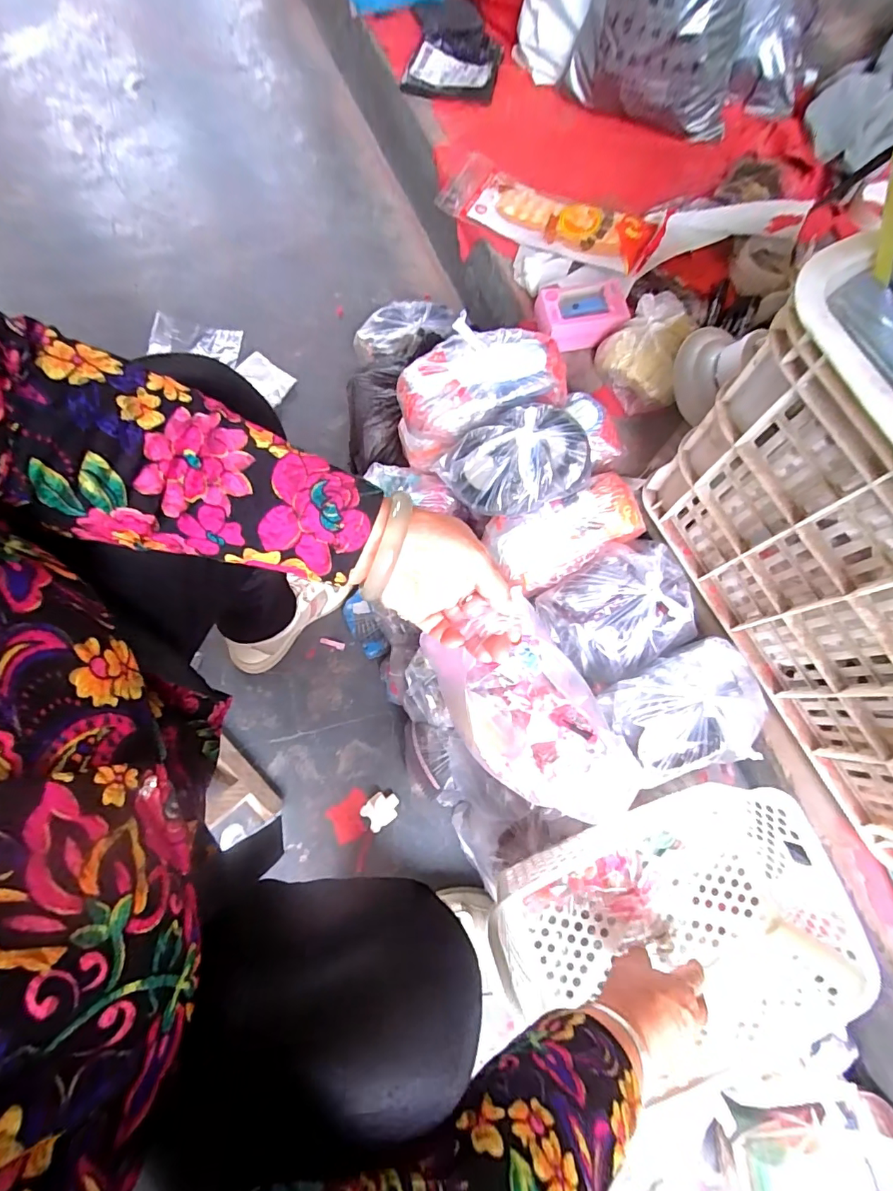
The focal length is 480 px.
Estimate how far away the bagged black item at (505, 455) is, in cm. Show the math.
Endpoints: (447, 486), (586, 433)
True size ≈ 16.7 cm
Size in pixels = √((586 − 447)² + (486 − 433)²) = 149 px
Depth = focal length × true size ÷ size in pixels = 480 × 16.7 ÷ 149 = 53.8 cm
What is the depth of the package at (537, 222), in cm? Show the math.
Endpoints: (447, 184), (653, 249)
True size ≈ 31.1 cm
Size in pixels = √((653 − 447)² + (249 − 184)²) = 216 px
Depth = focal length × true size ÷ size in pixels = 480 × 31.1 ÷ 216 = 69.1 cm
